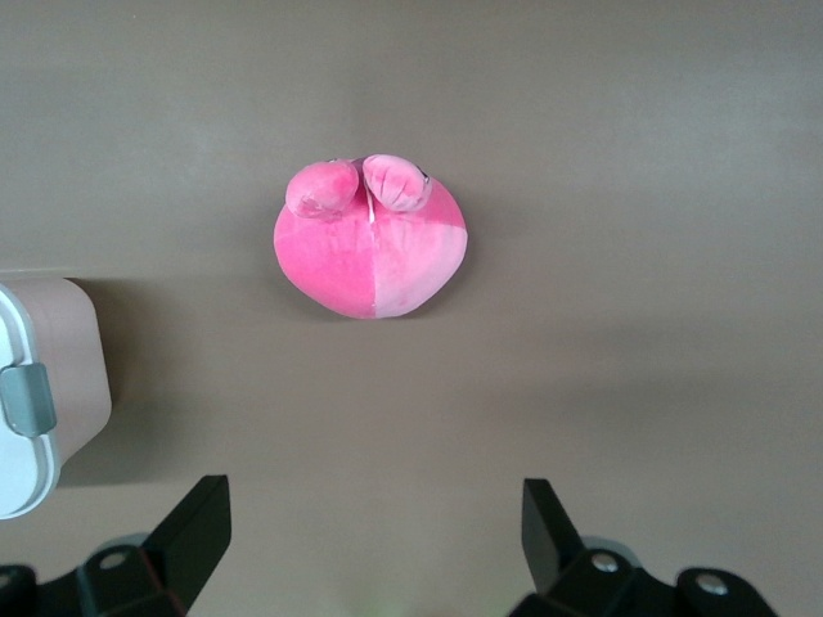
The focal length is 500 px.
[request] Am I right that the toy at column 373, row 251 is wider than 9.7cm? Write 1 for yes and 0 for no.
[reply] 1
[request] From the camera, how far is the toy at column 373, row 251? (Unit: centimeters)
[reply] approximately 42.0cm
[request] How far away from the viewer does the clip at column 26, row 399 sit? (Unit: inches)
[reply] approximately 16.9in
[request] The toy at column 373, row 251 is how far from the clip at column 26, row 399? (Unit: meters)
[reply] approximately 0.329m
